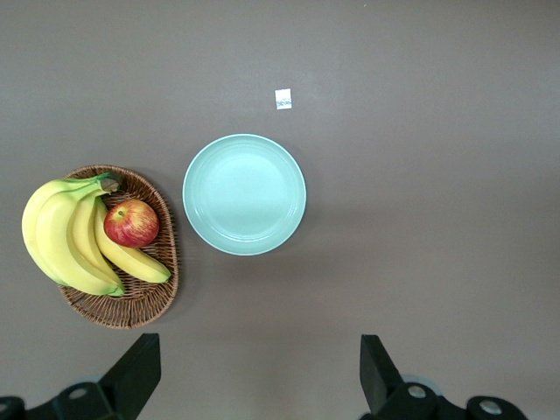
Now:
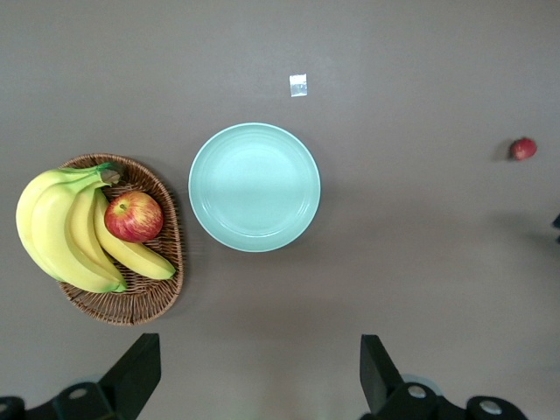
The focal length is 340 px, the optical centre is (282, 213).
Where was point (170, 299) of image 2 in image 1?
[166, 302]
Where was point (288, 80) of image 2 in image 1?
[274, 94]
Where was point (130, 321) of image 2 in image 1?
[128, 325]
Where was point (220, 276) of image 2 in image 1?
[213, 279]
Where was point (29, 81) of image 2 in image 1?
[36, 100]
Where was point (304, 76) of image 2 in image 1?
[288, 90]
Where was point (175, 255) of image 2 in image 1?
[170, 259]
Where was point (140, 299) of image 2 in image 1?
[137, 303]
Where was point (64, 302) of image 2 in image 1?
[65, 306]
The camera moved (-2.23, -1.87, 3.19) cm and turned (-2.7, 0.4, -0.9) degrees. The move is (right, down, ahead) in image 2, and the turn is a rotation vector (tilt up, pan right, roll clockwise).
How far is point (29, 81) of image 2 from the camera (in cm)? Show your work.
In image 1: (36, 100)
Lens distortion: small
Corrected for the turn = (36, 100) rotated by (2.7, -0.4, 0.9) degrees = (30, 77)
Disparity in y = 77 − 81 = -4 px, too small to triangulate
Estimated depth ≈ 49.7 cm
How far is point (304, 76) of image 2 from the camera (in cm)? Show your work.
In image 1: (288, 90)
Lens distortion: small
Corrected for the turn = (288, 90) rotated by (2.7, -0.4, 0.9) degrees = (288, 72)
Disparity in x = 288 − 304 = -16 px
Pixels from centre = 288 − 282 = 6 px
Depth = (focal length × move right − pixels from centre × move ahead) / disparity = (340 × (-2.23) − 6 × 3.19) / (-16) = (-758.2 − 19.14) / (-16) = -777.34 / (-16) = 48.6 cm
